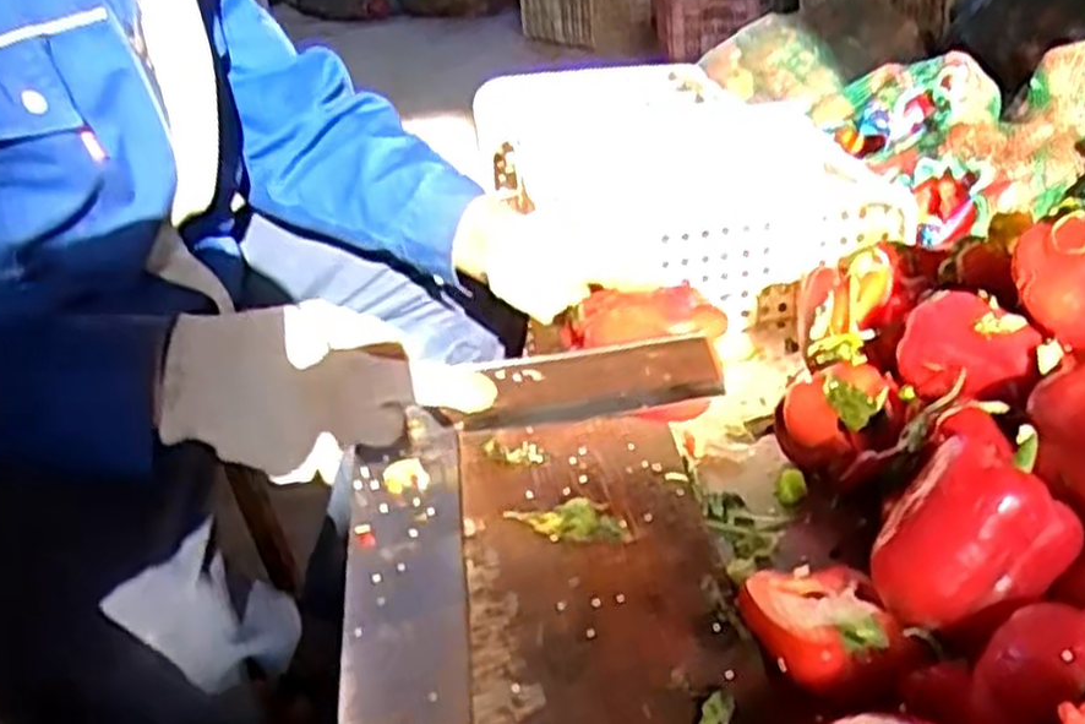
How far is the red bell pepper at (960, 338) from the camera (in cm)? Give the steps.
Edge pixels: (898, 342), (1041, 342)
Actual size ≈ 10.0 cm
Apparent size = 1041 − 898 = 143 px
Focal length ≈ 970 px
Depth = focal length × actual size / apparent size = 970 × 10.0 / 143 = 67.8 cm
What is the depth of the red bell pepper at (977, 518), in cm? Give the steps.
Edge pixels: (898, 620), (1040, 478)
Actual size ≈ 11.1 cm
Apparent size = √((1040 − 898)² + (620 − 478)²) = 201 px
Depth = focal length × actual size / apparent size = 970 × 11.1 / 201 = 53.6 cm
